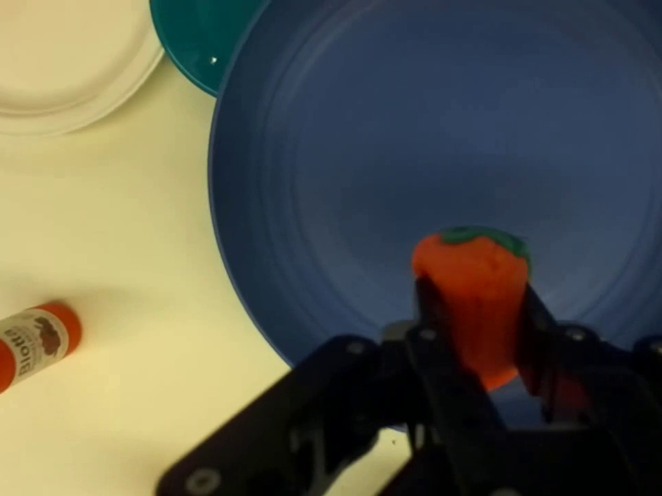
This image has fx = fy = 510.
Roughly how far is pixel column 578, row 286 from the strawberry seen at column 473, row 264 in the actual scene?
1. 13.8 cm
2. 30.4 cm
1
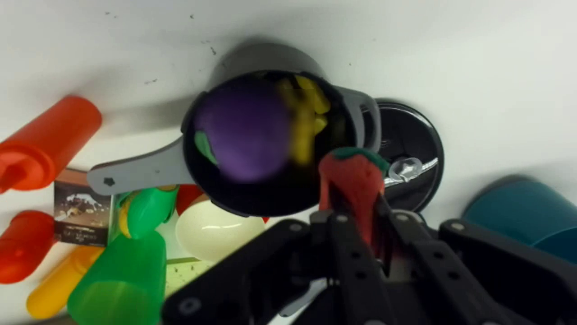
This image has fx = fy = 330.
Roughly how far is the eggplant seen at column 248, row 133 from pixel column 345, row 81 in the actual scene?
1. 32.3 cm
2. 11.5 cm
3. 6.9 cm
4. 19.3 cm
2
